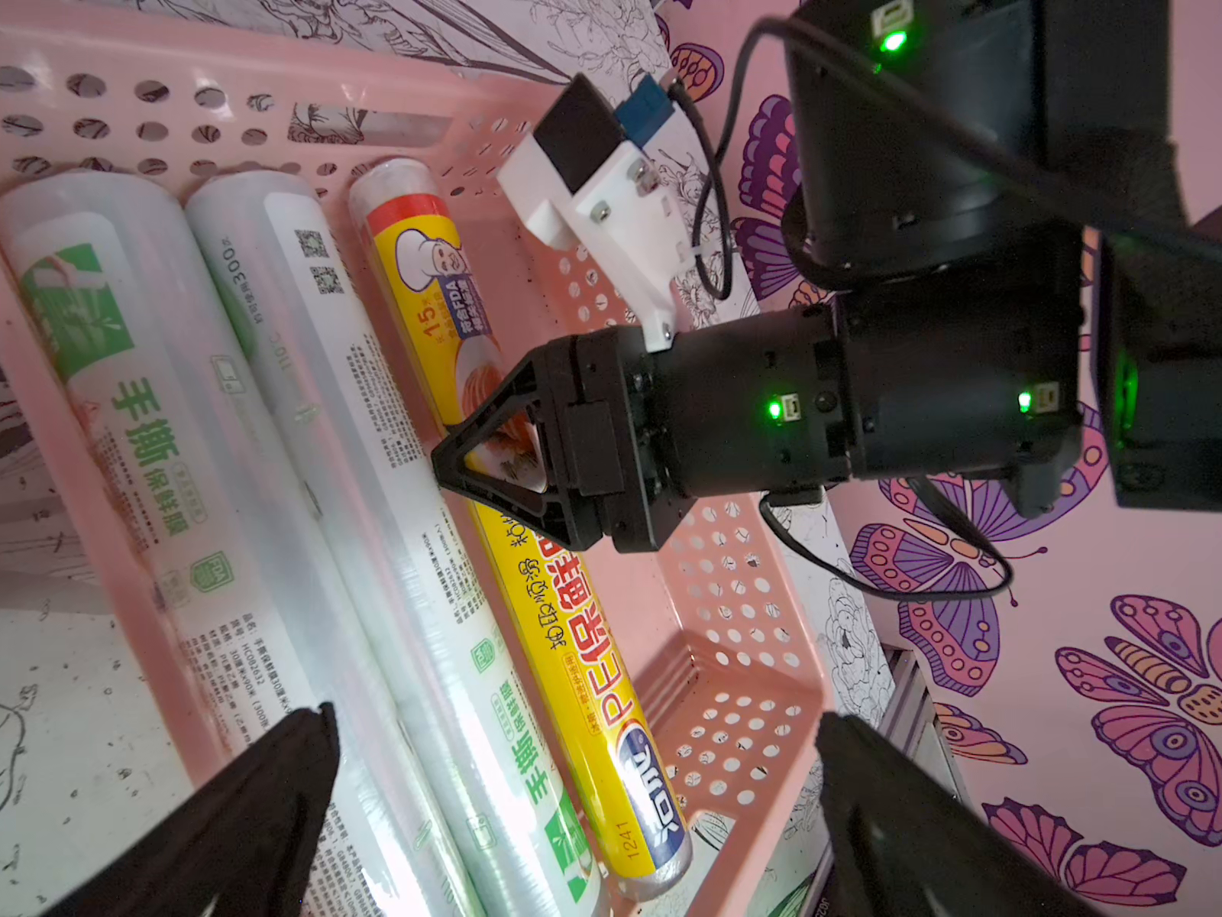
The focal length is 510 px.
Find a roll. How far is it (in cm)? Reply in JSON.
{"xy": [305, 329], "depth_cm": 18.3}
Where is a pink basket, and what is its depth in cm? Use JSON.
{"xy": [24, 87], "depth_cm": 13.2}
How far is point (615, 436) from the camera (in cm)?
15.8
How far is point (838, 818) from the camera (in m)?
0.092
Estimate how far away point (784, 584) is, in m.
0.282
